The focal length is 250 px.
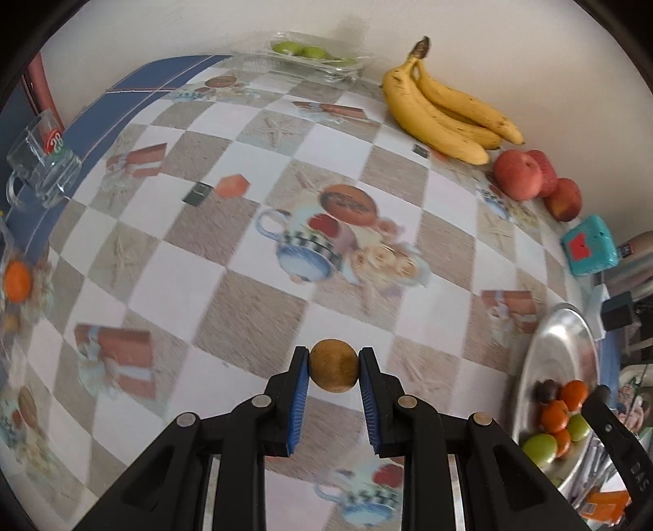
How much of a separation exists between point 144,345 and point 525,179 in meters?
0.437

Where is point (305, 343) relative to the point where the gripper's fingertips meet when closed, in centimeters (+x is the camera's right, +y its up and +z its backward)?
(-1.7, -0.4, -3.8)

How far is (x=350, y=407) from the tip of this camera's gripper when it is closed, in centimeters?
5.8

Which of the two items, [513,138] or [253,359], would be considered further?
[513,138]

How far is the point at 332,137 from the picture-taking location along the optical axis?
0.233m

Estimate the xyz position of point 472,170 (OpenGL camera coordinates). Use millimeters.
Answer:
(190, 155, -270)

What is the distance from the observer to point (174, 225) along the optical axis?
0.177 metres

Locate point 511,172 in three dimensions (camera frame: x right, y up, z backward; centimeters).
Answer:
(23.4, 14.9, -23.8)

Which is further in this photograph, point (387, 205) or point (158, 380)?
point (387, 205)

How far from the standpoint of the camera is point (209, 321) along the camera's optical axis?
0.527 ft

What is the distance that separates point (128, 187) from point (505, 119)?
0.477 metres

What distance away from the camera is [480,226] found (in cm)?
23.4

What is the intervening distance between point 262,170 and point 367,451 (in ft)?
0.812

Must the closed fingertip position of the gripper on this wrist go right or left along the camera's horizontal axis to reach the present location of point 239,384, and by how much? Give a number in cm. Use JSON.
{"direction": "left", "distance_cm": 6.1}

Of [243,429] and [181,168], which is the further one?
[181,168]

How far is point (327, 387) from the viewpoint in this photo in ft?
0.362

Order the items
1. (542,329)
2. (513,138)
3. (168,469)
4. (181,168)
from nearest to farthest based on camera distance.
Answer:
(168,469)
(542,329)
(181,168)
(513,138)

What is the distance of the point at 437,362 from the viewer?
181mm

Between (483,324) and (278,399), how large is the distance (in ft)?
0.654

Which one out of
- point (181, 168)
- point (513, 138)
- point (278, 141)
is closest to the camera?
point (181, 168)

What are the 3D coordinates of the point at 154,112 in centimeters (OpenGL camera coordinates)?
(-23.4, 23.3, -20.8)

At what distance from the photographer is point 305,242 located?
192 mm

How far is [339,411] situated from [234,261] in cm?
13.2

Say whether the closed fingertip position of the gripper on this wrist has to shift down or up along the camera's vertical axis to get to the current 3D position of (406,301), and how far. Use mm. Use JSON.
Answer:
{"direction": "up", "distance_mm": 24}

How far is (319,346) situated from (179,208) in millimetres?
174

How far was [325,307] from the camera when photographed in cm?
17.9

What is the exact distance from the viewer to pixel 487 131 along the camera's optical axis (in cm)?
25.0
